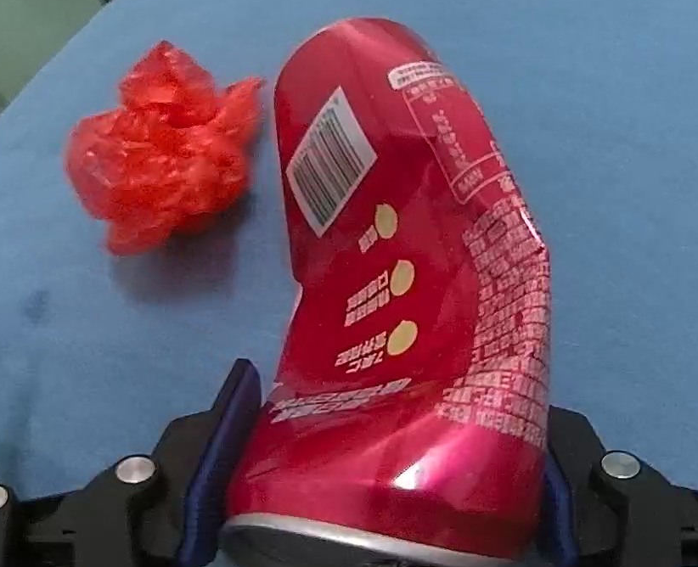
Input: Find the dented red can and give the pixel.
Output: column 419, row 266
